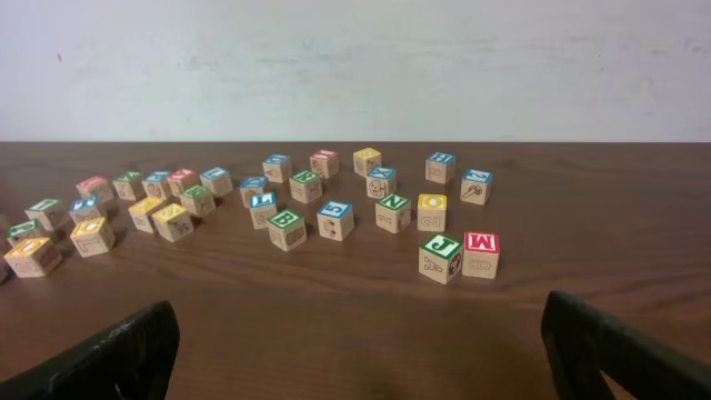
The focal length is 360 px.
<question>When the yellow block at <433, 201> is moved to the yellow-faced cube at <92, 233>, does it go right or left in the photo?</question>
<answer>left</answer>
<question>Toward the yellow-faced cube at <92, 233>: must the small wooden cube at <440, 250> shift left or right in the frame?</question>
<answer>left</answer>
<question>moving the gripper 9 cm forward: do the fingertips end up short of the small wooden cube at <440, 250>? Write 1 for yes and 0 for no.</question>
<answer>1</answer>
<question>Is a 12 cm forward movement of the gripper going to overshoot the yellow block at <433, 201> with the fingertips? Write 1 for yes and 0 for no.</question>
<answer>0</answer>
